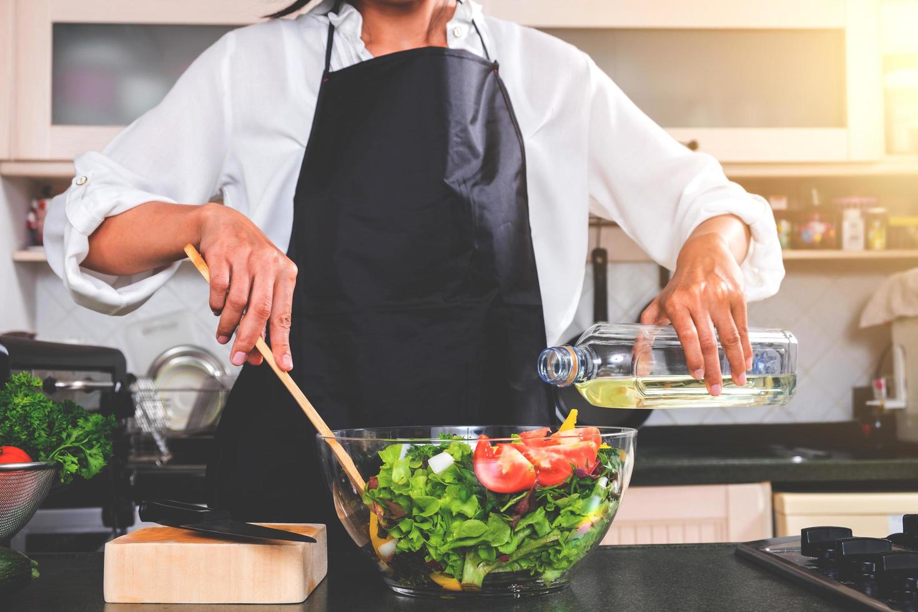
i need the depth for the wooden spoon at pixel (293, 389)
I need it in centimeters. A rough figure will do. Roughly 113 centimeters from the viewpoint.
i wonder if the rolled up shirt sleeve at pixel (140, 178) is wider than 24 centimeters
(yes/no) no
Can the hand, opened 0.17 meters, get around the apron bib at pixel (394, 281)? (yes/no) no
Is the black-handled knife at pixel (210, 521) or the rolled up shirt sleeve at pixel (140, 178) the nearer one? Closer: the black-handled knife
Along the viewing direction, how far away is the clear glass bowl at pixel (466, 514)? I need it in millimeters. It's about 998 millimeters away.
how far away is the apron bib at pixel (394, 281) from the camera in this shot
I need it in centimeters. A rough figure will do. Looks like 151 centimeters.
